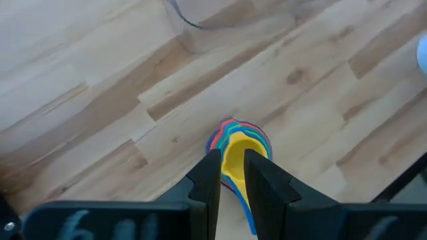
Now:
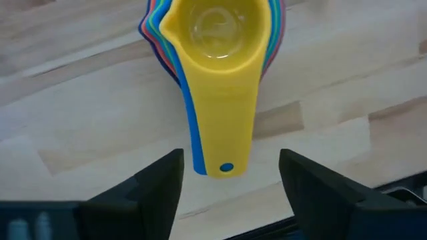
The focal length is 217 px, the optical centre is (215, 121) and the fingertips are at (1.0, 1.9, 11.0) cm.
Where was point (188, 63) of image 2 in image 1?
[236, 182]
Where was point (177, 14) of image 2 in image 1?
[227, 162]
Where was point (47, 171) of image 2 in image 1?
out of view
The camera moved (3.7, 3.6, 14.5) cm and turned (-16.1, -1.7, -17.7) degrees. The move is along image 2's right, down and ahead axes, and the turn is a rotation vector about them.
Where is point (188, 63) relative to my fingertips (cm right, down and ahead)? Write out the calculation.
Same point in image 1: (236, 182)
Lens distortion: small
Without the rotation = (236, 182) rotated by (16.1, 1.7, 17.7) degrees = (232, 125)
Parallax in y = 125 - 63 = 62 px
Pixels from centre = 125 - 121 = 4 px
Depth = (focal length * move down - pixels from centre * move ahead) / parallax = (217 * 3.6 - 4 * 14.5) / 62 = (781.2 - 58) / 62 = 723.2 / 62 = 11.7 cm
Right of the camera = (x - centre x) * depth / focal length = (188 - 215) * 11.7 / 217 = -1.5 cm
Down from the camera = (y - centre y) * depth / focal length = (63 - 121) * 11.7 / 217 = -3.1 cm
From the fingertips = (right, down, depth) - fingertips = (-1.5, -3.1, 11.7) - (1.0, 1.9, 11.0) = (-2.5, -5.0, 0.7) cm
Between the fingers? no
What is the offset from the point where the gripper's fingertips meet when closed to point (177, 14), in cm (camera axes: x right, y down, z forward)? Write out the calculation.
Same point in image 1: (227, 162)
Lens distortion: small
Without the rotation = (227, 162) rotated by (16.1, 1.7, 17.7) degrees = (230, 104)
Parallax in y = 104 - 14 = 90 px
Pixels from centre = 104 - 121 = -17 px
Depth = (focal length * move down - pixels from centre * move ahead) / parallax = (217 * 3.6 - (-17) * 14.5) / 90 = (781.2 - (-246.5)) / 90 = 1027.7 / 90 = 11.4 cm
Right of the camera = (x - centre x) * depth / focal length = (177 - 215) * 11.4 / 217 = -2.0 cm
Down from the camera = (y - centre y) * depth / focal length = (14 - 121) * 11.4 / 217 = -5.6 cm
From the fingertips = (right, down, depth) - fingertips = (-2.0, -5.6, 11.4) - (1.0, 1.9, 11.0) = (-3.0, -7.5, 0.4) cm
Between the fingers? no
